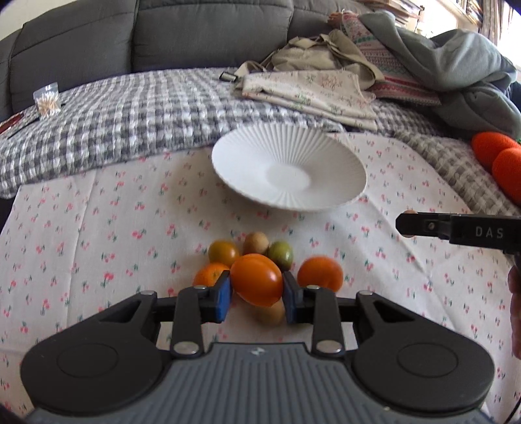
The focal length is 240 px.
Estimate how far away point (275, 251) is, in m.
0.237
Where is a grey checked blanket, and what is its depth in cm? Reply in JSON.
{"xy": [130, 111], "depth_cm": 36.8}
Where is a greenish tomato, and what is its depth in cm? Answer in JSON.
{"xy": [281, 253], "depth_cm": 23.4}
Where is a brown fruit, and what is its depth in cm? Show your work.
Location: (256, 242)
Opposite edges: (243, 243), (269, 242)
Size in pixels = √((269 − 243)² + (243 − 242)²) = 26 px
Real size ≈ 2.7 cm
Depth = focal length × real size ÷ size in pixels = 240 × 2.7 ÷ 26 = 24.9 cm
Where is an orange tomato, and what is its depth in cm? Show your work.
Location: (256, 279)
Opposite edges: (256, 253), (256, 306)
Size in pixels = 306 − 253 = 53 px
Real size ≈ 3.2 cm
Depth = focal length × real size ÷ size in pixels = 240 × 3.2 ÷ 53 = 14.5 cm
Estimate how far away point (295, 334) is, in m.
0.196
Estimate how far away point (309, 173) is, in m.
0.361
